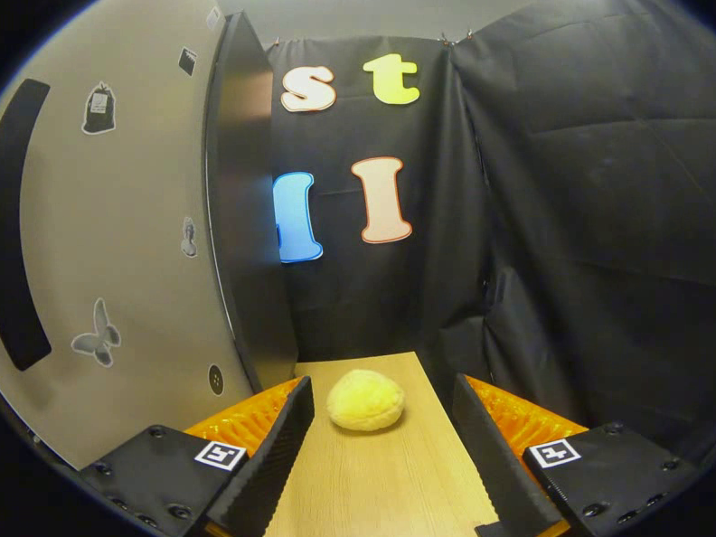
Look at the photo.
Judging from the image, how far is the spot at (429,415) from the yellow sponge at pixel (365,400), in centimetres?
Approx. 14.6 centimetres.
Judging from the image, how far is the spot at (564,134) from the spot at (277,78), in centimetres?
Approx. 86.3 centimetres.
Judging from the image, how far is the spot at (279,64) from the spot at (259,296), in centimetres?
Approx. 87.0 centimetres.
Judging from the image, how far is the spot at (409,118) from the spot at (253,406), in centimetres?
Approx. 92.6 centimetres.
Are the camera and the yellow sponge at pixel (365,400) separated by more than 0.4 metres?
Yes.
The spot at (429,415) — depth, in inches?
Approx. 20.6 inches.
